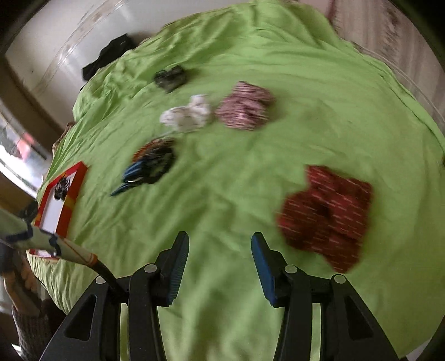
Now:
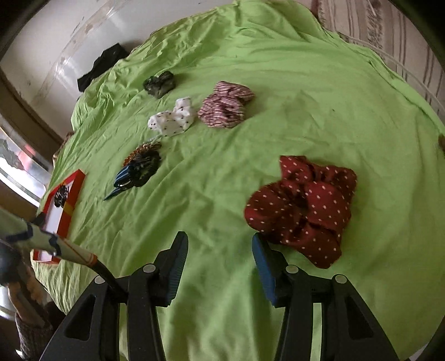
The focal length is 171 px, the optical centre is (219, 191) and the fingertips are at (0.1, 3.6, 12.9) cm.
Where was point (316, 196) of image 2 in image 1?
[340, 207]
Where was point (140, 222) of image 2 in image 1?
[156, 222]
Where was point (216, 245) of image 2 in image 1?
[241, 250]
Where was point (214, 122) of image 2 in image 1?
[235, 123]
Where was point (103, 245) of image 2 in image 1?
[110, 244]
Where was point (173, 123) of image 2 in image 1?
[188, 119]
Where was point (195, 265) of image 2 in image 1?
[220, 270]
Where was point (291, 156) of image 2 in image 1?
[314, 166]
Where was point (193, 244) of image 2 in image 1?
[216, 247]
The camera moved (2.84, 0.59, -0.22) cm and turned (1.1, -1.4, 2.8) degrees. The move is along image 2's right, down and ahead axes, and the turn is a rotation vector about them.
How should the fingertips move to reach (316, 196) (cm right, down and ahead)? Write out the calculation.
In image 1: (340, 207)
Lens distortion: too large to triangulate
Depth by eye ≈ 10.4 cm
Right of the camera ≈ 6.7 cm
Down from the camera ≈ 0.4 cm
Offset = (right, down, depth) - fingertips = (6.7, 0.4, 10.4) - (0.1, 3.6, 12.9) = (6.6, -3.2, -2.5) cm
Is that point where the fingertips would close? no
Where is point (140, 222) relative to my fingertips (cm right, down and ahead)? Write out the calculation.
In image 1: (156, 222)
Lens distortion: too large to triangulate
Depth by eye ≈ 19.4 cm
Right of the camera ≈ -9.8 cm
Down from the camera ≈ 3.9 cm
Offset = (right, down, depth) - fingertips = (-9.8, 3.9, 19.4) - (0.1, 3.6, 12.9) = (-9.9, 0.3, 6.5) cm
Is that point where the fingertips would close? no
